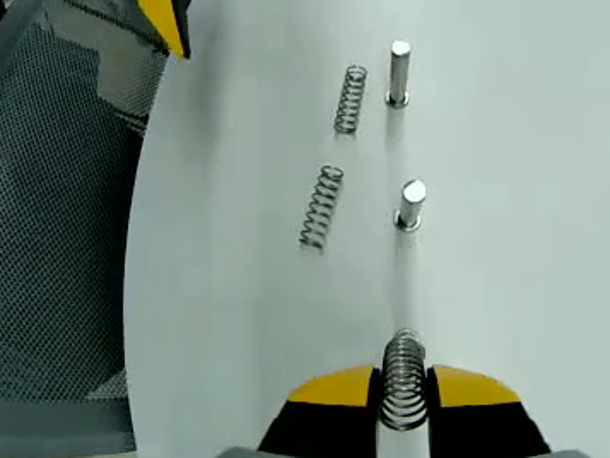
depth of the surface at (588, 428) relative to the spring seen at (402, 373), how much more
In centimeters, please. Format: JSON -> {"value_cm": 4.8}
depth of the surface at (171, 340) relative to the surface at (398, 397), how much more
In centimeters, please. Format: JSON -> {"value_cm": 13.4}
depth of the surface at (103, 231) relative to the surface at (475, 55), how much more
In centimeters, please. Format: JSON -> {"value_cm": 5.0}
